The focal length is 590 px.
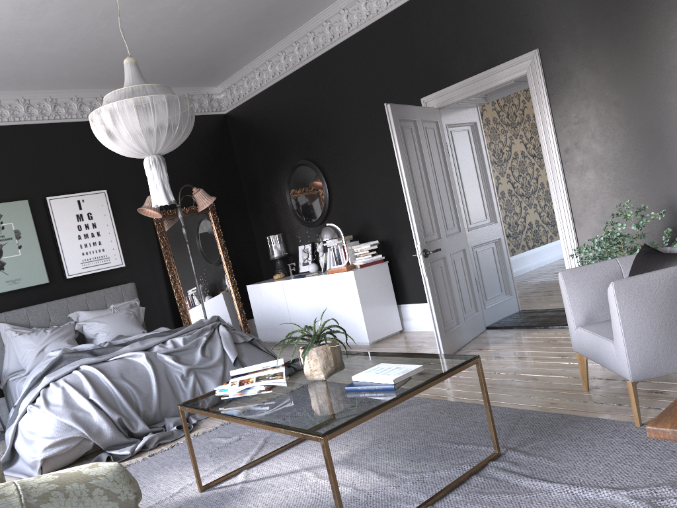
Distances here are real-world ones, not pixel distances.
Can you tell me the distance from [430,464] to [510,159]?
297 inches

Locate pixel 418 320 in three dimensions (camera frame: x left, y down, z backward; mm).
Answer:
(-943, 642, -6879)

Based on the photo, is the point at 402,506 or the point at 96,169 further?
the point at 96,169

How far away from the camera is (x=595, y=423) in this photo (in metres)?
3.28

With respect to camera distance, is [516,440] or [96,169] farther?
[96,169]

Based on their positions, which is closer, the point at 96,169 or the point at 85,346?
the point at 85,346

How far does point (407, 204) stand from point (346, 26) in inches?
106

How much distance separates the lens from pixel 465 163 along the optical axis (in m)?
6.38

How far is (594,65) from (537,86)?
1.69ft

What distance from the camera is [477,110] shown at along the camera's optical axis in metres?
6.53

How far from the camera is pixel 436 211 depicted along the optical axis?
5.64 m

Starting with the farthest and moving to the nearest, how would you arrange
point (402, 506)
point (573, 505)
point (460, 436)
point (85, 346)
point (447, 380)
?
point (85, 346) > point (447, 380) > point (460, 436) > point (402, 506) > point (573, 505)

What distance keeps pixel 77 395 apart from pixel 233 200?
4.77m

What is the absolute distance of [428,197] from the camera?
5607mm

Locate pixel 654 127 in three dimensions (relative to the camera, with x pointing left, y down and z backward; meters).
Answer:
(-2.46, -1.08, -4.56)

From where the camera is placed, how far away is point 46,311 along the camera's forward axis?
713cm

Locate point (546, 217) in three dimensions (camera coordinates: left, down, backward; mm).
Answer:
(-3661, -841, -10322)

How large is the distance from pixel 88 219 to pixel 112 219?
0.30 m

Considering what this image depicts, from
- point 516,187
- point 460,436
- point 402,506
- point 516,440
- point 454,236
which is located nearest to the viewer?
point 402,506

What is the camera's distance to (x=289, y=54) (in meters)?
7.61

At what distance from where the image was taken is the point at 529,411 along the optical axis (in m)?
3.66

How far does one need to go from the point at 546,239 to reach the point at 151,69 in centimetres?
694

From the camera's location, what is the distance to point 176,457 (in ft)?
14.2
